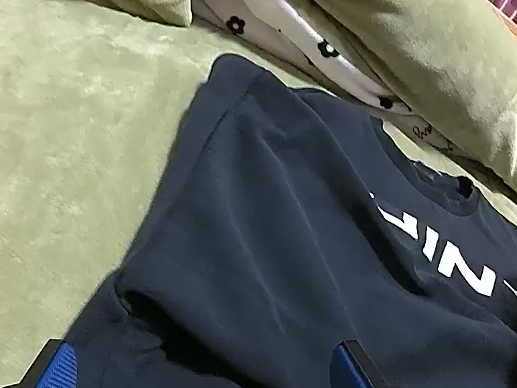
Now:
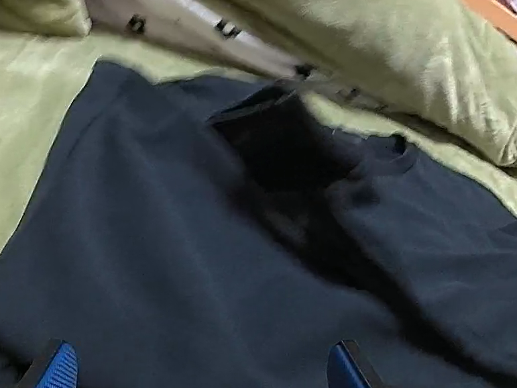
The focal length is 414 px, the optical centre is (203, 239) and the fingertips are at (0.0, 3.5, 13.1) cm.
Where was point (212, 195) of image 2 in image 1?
[337, 207]
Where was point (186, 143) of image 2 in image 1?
[315, 153]
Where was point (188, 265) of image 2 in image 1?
[327, 270]
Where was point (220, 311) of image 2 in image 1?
[346, 316]
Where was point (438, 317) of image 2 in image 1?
[490, 349]
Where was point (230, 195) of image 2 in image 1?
[349, 211]
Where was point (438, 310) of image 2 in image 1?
[490, 343]
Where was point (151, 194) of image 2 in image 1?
[287, 197]
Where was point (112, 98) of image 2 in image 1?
[241, 95]
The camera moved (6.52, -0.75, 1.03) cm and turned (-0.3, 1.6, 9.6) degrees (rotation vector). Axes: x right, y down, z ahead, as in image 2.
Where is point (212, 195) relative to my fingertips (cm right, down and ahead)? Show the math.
Match in image 1: (337, 207)
Lens distortion: small
Corrected for the turn = (337, 207) rotated by (0.3, -1.6, -9.6) degrees = (317, 184)
Shift in x = 317 - 212 = 105 px
Pixels from centre = 317 - 203 = 114 px
Depth = (focal length * move right - pixels from centre * move ahead) / shift = (414 * 6.52 - 114 * 1.03) / 105 = (2699.28 - 117.42) / 105 = 2581.86 / 105 = 24.6 cm
Right of the camera = (x - centre x) * depth / focal length = (212 - 203) * 24.6 / 414 = 0.5 cm
Down from the camera = (y - centre y) * depth / focal length = (195 - 239) * 24.6 / 414 = -2.6 cm
Offset = (right, down, depth) - fingertips = (0.5, -2.6, 24.6) - (0.0, 3.5, 13.1) = (0.5, -6.1, 11.5) cm
If I closed now, would that point be between the fingertips? no
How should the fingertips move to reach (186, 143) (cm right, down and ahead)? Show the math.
Match in image 1: (315, 153)
Lens distortion: small
Corrected for the turn = (315, 153) rotated by (0.3, -1.6, -9.6) degrees = (287, 135)
Shift in x = 287 - 186 = 101 px
Pixels from centre = 287 - 203 = 84 px
Depth = (focal length * move right - pixels from centre * move ahead) / shift = (414 * 6.52 - 84 * 1.03) / 101 = (2699.28 - 86.52) / 101 = 2612.76 / 101 = 25.9 cm
Right of the camera = (x - centre x) * depth / focal length = (186 - 203) * 25.9 / 414 = -1.1 cm
Down from the camera = (y - centre y) * depth / focal length = (143 - 239) * 25.9 / 414 = -6.0 cm
Offset = (right, down, depth) - fingertips = (-1.1, -6.0, 25.9) - (0.0, 3.5, 13.1) = (-1.1, -9.5, 12.8) cm
If I closed now, would that point be between the fingertips? no
